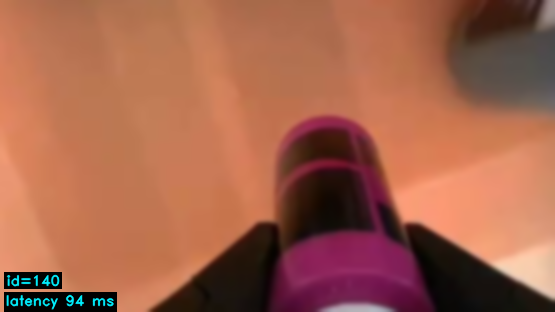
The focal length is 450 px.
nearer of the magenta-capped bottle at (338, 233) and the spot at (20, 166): The magenta-capped bottle at (338, 233)
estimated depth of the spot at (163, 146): 0.191 meters
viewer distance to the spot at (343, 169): 0.106 meters
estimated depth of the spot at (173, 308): 0.065 meters
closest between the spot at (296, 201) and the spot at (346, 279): The spot at (346, 279)
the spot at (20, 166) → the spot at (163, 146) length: 0.059 meters
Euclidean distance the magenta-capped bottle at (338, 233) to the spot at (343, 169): 0.026 meters
